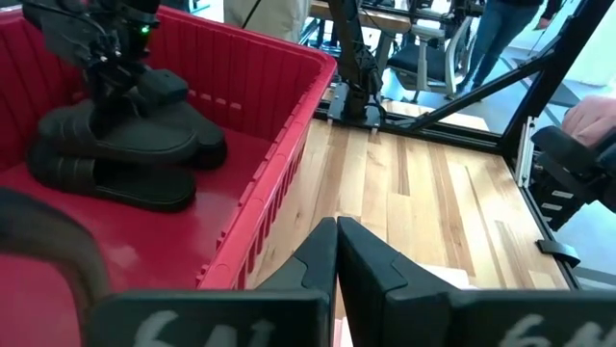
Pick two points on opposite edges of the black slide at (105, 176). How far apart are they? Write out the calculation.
Real size ≈ 23.6 cm
Edge pixels: (27, 161), (193, 194)
Size in the image = √((193 − 27)² + (194 − 161)²) = 169 px
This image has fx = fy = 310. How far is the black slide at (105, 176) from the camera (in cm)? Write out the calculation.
Distance from the camera = focal length × real size / size in the image = 310 × 23.6 / 169 = 43.3 cm
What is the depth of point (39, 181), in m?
0.446
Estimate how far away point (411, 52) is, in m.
2.261
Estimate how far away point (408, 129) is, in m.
0.750
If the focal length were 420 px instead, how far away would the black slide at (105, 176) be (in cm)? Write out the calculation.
Distance from the camera = focal length × real size / size in the image = 420 × 23.6 / 169 = 58.7 cm
